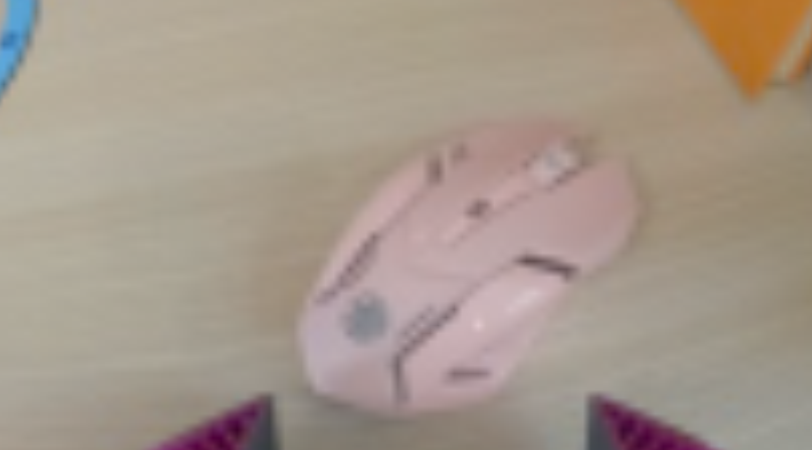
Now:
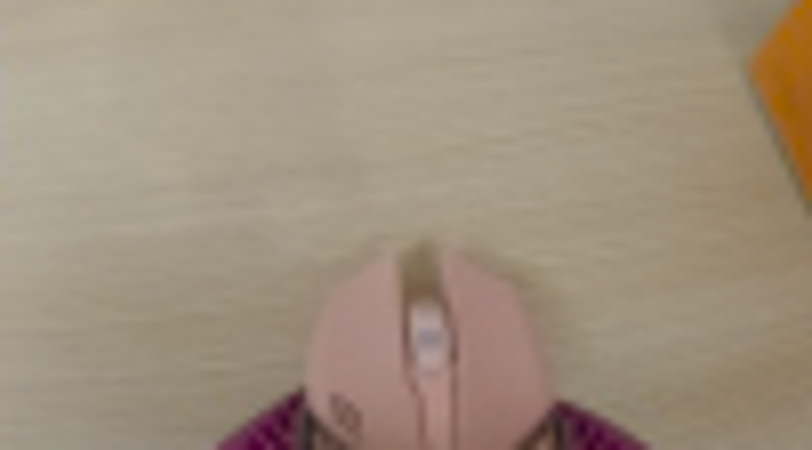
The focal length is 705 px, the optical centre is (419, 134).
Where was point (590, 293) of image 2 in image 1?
[494, 51]
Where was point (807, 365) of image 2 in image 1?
[683, 99]
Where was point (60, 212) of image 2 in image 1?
[97, 40]
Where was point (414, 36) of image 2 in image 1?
out of view
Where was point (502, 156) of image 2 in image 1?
out of view
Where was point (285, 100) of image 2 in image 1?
out of view
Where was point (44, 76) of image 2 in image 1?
out of view
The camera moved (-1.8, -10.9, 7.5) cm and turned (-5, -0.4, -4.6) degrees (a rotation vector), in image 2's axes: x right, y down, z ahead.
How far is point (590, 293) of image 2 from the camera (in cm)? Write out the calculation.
Match in image 1: (494, 51)
Lens distortion: small
Without the rotation = (494, 51) rotated by (5, 0.4, 4.6) degrees = (509, -6)
Shift in y = -6 - 293 = -299 px
Pixels from centre = -6 - 134 = -140 px
Depth = (focal length * move down - pixels from centre * move ahead) / shift = (705 * (-10.9) - (-140) * 7.5) / (-299) = (-7684.5 - (-1050)) / (-299) = -6634.5 / (-299) = 22.2 cm
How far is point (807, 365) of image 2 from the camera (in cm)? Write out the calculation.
Match in image 1: (683, 99)
Lens distortion: too large to triangulate
Depth by eye ≈ 20.4 cm
